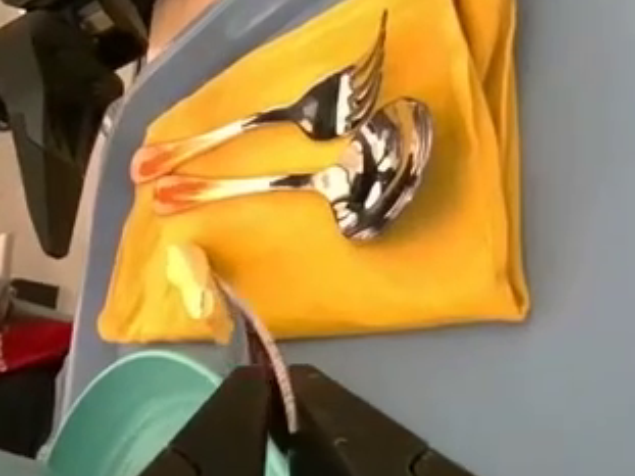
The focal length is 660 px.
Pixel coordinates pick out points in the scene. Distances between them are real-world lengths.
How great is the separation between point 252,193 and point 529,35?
114 mm

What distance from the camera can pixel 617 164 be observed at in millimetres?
160

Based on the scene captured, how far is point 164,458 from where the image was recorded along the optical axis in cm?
6.8

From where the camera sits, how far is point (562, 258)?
0.164 meters

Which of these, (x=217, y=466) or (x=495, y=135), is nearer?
(x=217, y=466)

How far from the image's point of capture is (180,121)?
31.2 centimetres

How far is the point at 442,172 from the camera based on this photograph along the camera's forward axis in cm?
18.3

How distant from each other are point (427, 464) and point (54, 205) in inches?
7.27

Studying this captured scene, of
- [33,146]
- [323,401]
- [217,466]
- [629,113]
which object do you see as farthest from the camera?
[33,146]

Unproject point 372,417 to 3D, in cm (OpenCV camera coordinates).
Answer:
(0.6, 2.3, 8.4)

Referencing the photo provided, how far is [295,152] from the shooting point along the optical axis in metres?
0.246

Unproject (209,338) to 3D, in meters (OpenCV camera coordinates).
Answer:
(-0.047, 0.043, 0.275)

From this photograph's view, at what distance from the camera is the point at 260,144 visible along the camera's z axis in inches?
10.35

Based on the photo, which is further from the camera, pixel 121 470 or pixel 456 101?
pixel 121 470

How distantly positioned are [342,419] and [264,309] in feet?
0.516

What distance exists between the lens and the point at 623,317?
0.494 ft

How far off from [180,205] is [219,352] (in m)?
0.071

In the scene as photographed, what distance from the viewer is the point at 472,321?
17.5 cm

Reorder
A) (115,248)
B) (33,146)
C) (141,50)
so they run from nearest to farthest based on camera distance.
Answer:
(33,146) < (141,50) < (115,248)

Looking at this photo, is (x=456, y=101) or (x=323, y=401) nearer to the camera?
(x=323, y=401)

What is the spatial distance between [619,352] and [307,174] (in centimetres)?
11.8

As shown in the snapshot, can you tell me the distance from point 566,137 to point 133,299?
207 mm

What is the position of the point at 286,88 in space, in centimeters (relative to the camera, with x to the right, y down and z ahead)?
(-1.3, -5.7, 25.7)
